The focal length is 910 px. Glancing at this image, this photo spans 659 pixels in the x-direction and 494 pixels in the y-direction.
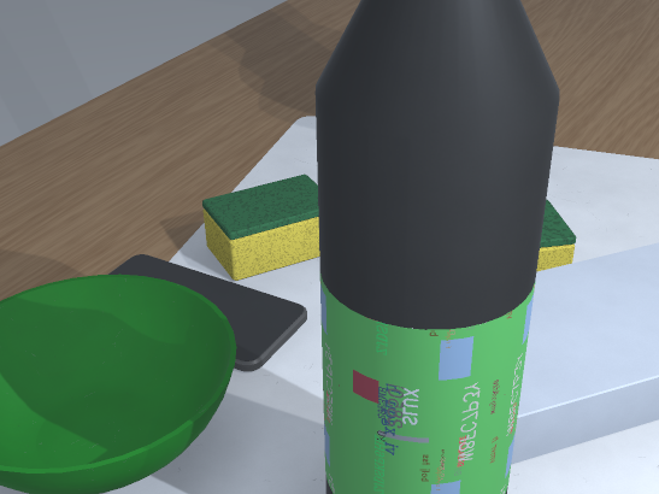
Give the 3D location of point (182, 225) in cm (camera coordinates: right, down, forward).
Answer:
(-11.5, -1.6, 71.2)

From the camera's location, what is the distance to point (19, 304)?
535 millimetres

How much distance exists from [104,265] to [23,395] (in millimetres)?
159

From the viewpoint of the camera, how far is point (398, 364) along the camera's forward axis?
0.349 meters

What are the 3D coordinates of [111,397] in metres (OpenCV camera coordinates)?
(-0.130, 0.089, 0.535)

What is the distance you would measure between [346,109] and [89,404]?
29.9 centimetres

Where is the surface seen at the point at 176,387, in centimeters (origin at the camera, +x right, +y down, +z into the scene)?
(-9.0, 8.3, 53.0)

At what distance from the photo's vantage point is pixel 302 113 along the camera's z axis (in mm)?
891

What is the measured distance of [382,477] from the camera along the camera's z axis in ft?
1.259

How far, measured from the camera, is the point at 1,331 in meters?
0.528

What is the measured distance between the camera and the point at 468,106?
29.6 centimetres

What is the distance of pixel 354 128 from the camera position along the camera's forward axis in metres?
0.307

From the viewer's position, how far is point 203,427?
0.458 meters

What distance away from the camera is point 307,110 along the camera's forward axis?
89.8 centimetres
